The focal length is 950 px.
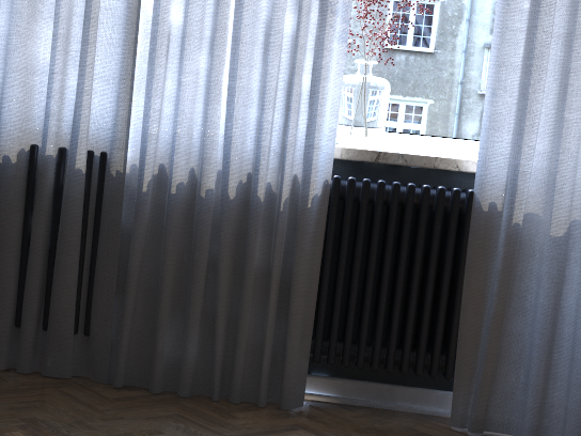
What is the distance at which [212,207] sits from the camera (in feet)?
9.60

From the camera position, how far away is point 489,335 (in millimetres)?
2916

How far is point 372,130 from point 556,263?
2.31 feet

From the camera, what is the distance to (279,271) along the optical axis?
293 cm

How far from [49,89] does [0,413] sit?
103 cm

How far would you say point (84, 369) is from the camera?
3.05 metres

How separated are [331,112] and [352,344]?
2.43 feet

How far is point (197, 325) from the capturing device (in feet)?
9.65

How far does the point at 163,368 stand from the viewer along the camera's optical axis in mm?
2967

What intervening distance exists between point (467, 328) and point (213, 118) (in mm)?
1017

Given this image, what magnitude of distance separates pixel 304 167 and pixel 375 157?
28 cm

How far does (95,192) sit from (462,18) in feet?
4.52

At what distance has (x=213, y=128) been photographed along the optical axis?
9.53 ft

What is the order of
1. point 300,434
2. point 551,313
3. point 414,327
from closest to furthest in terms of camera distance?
point 300,434 → point 551,313 → point 414,327

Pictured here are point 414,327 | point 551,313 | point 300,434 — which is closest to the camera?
point 300,434

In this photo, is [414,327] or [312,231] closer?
[312,231]

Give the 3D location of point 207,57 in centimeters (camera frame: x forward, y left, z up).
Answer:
(294, 26, 50)

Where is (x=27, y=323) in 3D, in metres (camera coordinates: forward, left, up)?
(2.99, 0.85, -0.34)

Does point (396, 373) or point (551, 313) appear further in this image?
point (396, 373)

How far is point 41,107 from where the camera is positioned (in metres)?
3.00

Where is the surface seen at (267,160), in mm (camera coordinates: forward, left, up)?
(2914, 72, 175)

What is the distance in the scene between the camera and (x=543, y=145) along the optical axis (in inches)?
115

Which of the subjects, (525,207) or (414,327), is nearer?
(525,207)
